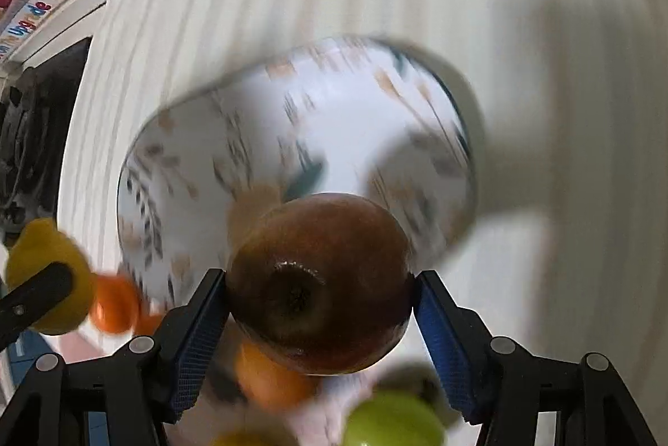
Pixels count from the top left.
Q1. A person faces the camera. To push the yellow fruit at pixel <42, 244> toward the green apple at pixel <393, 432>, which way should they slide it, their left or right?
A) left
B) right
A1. A)

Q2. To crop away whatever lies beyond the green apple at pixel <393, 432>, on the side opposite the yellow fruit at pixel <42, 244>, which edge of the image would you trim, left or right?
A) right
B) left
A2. A)

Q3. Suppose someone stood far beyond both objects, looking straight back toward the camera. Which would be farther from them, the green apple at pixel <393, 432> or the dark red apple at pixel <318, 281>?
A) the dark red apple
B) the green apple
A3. A)

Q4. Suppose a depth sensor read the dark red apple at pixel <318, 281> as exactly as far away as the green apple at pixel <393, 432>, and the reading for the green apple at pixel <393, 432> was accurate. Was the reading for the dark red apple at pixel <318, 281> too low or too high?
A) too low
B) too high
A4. B)

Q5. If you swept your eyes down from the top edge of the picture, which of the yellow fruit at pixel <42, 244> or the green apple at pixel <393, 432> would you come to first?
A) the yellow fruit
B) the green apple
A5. A)

